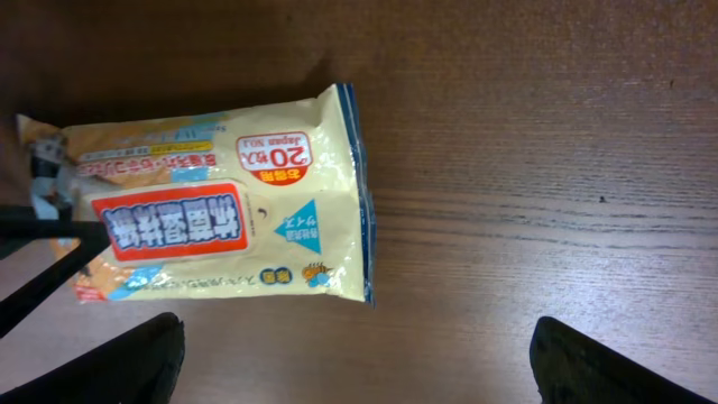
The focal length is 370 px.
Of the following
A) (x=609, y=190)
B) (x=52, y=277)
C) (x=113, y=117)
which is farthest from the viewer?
(x=113, y=117)

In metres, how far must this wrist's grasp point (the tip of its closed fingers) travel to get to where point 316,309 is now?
0.179

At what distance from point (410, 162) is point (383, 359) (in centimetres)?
15.5

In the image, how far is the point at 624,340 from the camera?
238 millimetres

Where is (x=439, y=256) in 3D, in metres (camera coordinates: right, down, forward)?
(0.054, 0.036, 0.235)

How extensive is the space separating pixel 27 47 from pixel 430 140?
254 mm

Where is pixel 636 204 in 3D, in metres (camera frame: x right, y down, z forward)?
(0.160, 0.002, 0.205)

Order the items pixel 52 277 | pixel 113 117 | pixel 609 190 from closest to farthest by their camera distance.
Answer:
pixel 52 277 → pixel 609 190 → pixel 113 117

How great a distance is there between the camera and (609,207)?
20.8cm

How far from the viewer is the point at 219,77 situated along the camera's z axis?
0.214 meters

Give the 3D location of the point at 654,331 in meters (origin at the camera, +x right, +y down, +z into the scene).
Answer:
(0.193, 0.085, 0.233)

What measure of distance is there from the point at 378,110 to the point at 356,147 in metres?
0.027

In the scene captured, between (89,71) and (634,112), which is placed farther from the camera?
(89,71)

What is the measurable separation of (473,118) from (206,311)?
0.238 metres

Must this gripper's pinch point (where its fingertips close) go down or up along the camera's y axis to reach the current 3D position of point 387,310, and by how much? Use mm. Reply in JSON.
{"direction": "down", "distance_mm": 42}

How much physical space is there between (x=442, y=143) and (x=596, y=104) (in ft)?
0.265

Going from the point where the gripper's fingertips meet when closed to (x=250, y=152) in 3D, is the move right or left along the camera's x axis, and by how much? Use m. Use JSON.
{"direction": "left", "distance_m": 0.056}

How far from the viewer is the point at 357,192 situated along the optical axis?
209 millimetres

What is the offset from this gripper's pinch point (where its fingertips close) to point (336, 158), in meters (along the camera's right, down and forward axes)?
(-0.010, -0.057, 0.103)

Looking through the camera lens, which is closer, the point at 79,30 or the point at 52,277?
the point at 52,277

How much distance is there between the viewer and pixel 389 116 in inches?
8.17

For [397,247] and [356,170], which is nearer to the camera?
[356,170]

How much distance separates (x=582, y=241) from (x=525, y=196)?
0.046m

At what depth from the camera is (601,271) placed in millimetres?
223

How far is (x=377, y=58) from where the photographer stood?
197 millimetres

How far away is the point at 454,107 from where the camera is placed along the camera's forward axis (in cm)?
20.0

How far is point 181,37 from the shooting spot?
20.8 centimetres
